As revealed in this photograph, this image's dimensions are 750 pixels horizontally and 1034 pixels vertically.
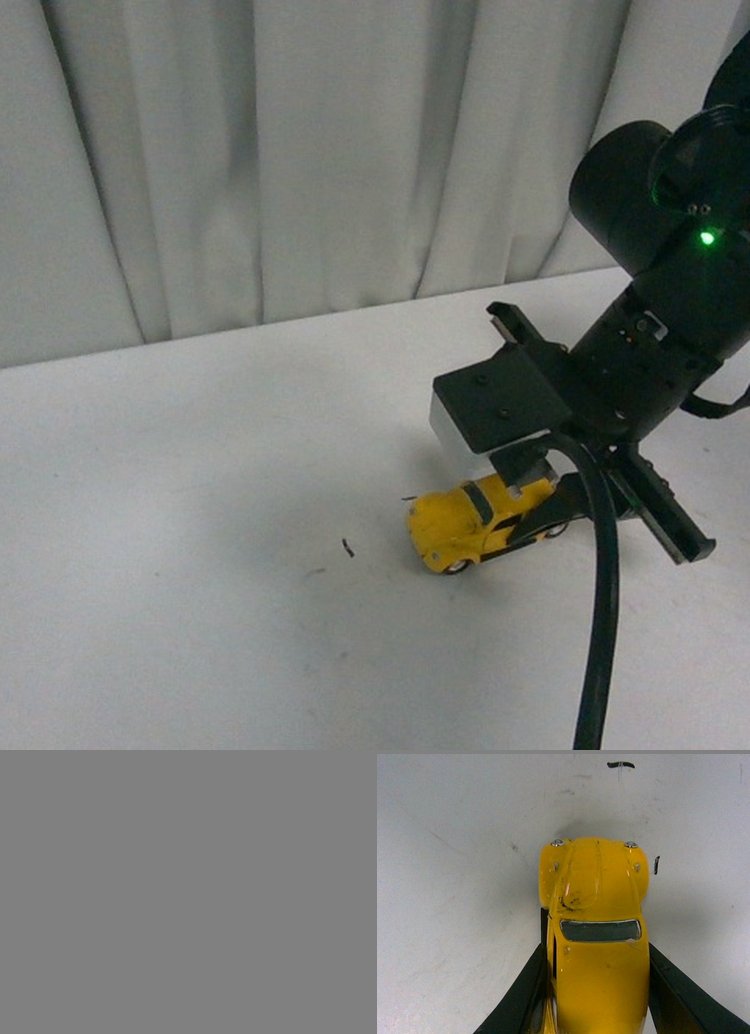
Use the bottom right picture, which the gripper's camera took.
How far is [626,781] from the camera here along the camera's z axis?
113 mm

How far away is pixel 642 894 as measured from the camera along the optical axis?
9.5 centimetres

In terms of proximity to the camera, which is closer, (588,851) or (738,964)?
(588,851)

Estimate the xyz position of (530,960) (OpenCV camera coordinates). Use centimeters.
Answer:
(-1.2, 2.4, 8.7)

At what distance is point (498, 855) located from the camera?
10.9 centimetres

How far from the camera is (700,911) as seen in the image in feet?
0.39

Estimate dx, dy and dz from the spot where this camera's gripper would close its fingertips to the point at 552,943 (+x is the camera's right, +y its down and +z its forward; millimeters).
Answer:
(-12, -6, -18)

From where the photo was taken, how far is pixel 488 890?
0.11m

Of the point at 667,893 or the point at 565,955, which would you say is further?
the point at 667,893

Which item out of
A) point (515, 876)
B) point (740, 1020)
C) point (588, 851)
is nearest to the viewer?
point (740, 1020)

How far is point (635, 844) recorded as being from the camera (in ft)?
0.32

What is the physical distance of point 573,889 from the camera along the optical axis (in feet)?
0.28

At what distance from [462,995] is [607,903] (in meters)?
0.08

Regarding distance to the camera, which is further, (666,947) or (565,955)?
(666,947)

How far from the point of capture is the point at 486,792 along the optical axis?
10.7 cm

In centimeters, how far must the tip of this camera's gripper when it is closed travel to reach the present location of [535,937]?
2.3

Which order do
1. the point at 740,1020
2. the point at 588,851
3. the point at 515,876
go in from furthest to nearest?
the point at 515,876 > the point at 588,851 > the point at 740,1020

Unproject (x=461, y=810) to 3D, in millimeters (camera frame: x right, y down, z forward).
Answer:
(-47, -40, 106)

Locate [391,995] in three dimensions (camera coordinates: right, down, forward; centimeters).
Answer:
(-7.7, 4.4, 10.3)

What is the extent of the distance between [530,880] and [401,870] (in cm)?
5.7

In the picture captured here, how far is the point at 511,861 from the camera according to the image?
0.11 meters

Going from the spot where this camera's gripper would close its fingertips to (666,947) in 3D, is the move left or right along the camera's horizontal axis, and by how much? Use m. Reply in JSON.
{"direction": "right", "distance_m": 0.044}

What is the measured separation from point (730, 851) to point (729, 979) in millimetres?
67

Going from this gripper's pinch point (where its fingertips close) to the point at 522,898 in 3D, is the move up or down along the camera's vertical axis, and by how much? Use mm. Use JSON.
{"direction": "up", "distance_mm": 22}

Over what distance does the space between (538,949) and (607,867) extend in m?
0.04

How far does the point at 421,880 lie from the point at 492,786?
0.177 ft

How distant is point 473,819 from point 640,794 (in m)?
0.08
